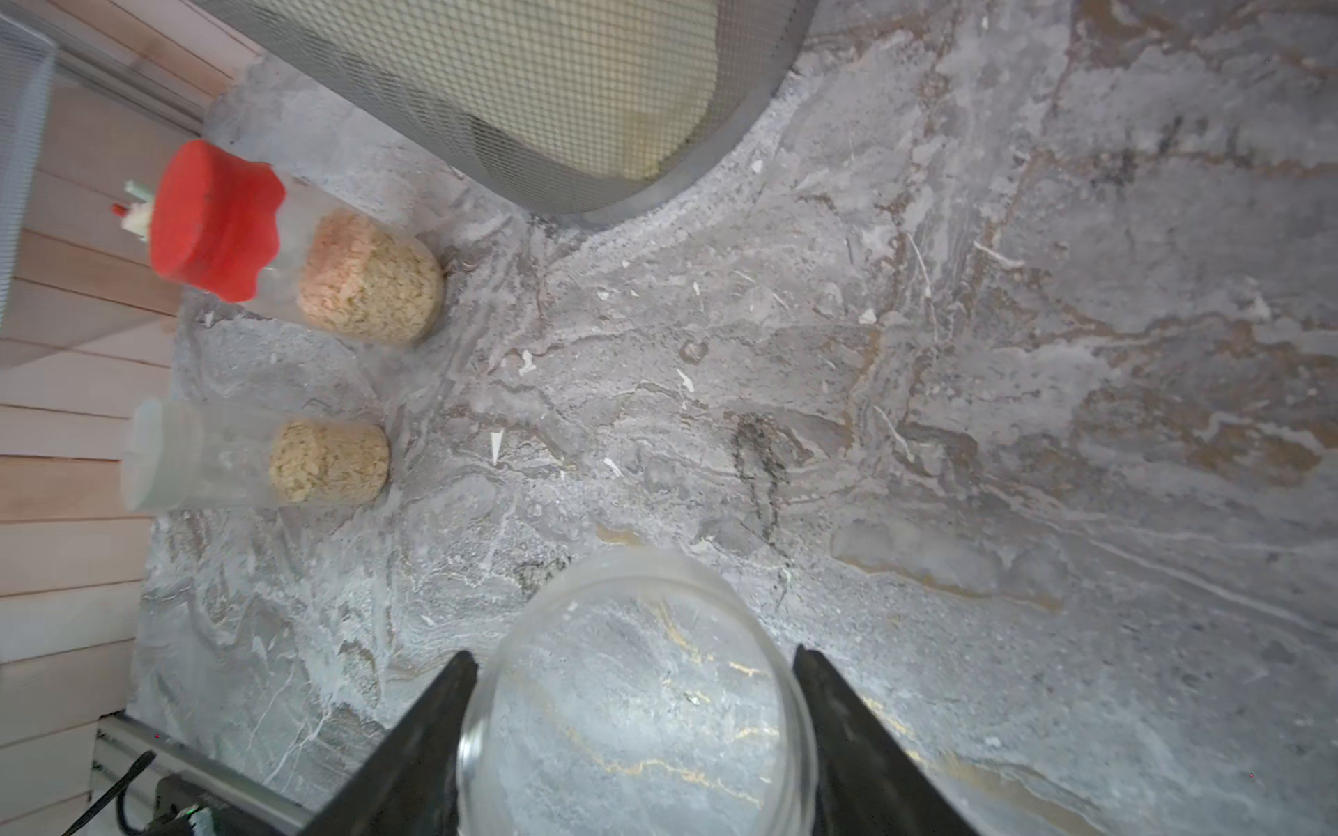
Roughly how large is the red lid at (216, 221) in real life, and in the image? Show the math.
True span ≈ 6.3 cm
Edge pixels: (194, 285), (240, 158)
Apparent span = √((240 − 194)² + (285 − 158)²) = 135 px
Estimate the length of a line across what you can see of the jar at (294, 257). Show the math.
True span ≈ 7.0 cm
Edge pixels: (272, 316), (320, 190)
Apparent span = √((320 − 272)² + (316 − 190)²) = 135 px
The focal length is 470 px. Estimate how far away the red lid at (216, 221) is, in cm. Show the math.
Distance = focal length × true span ÷ apparent span = 470 × 6.3 ÷ 135 = 21.9 cm
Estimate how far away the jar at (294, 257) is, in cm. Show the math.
Distance = focal length × true span ÷ apparent span = 470 × 7.0 ÷ 135 = 24.4 cm
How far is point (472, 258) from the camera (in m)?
0.31
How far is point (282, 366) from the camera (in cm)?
42.4
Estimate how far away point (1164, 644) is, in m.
0.14
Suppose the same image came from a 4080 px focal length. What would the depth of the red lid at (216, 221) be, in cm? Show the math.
Distance = focal length × true span ÷ apparent span = 4080 × 6.3 ÷ 135 = 190.4 cm
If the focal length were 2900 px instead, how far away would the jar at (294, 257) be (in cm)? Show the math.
Distance = focal length × true span ÷ apparent span = 2900 × 7.0 ÷ 135 = 150.4 cm
